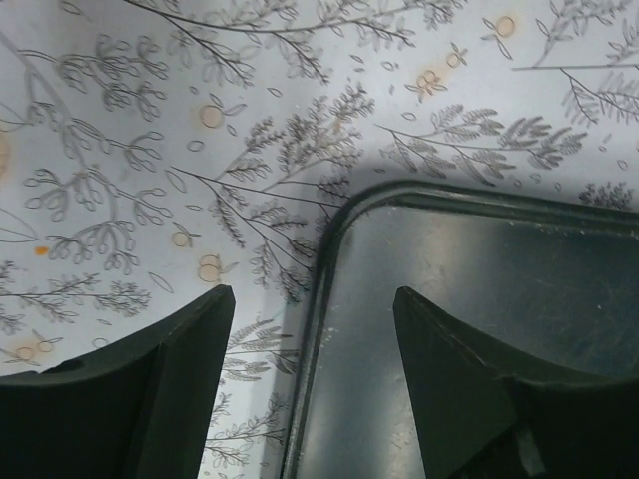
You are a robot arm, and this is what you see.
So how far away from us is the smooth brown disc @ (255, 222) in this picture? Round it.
This photo doesn't show any smooth brown disc.

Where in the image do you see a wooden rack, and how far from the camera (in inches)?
I don't see a wooden rack.

What's the depth of the surface at (138, 383) in this frame? Round it.
It's about 3 inches away.

For this image, is the tray @ (479, 280) less than 6 inches away from the camera?
no

